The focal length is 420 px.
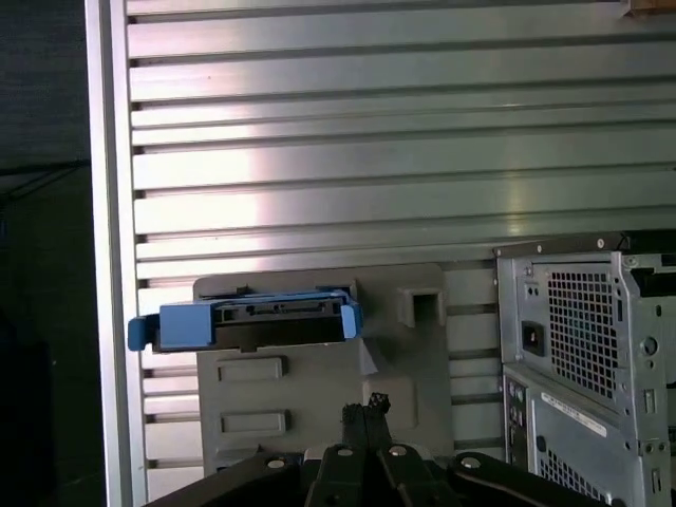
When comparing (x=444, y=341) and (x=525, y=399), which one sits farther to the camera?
(x=444, y=341)

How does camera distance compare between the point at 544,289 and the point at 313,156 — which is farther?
the point at 313,156

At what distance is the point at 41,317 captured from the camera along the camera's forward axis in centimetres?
113.7

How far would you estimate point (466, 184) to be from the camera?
1.220 feet

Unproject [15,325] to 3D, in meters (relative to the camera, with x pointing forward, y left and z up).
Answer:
(1.134, 0.887, -0.186)

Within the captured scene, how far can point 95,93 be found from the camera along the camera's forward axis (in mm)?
367

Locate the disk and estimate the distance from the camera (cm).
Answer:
(255, 313), 21.5 cm

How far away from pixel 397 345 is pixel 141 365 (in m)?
0.226

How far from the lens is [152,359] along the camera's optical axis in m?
0.364

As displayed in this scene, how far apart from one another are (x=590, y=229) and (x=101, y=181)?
0.438 meters

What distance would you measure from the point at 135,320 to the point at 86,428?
1172 mm

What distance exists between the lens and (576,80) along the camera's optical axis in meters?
0.375

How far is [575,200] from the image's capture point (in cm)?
37.3

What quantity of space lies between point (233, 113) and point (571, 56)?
1.015 feet

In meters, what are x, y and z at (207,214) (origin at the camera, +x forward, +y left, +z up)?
(0.368, 0.115, 0.038)

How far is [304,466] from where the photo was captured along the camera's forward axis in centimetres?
11.1

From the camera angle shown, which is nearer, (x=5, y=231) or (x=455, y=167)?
(x=455, y=167)

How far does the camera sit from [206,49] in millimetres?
369
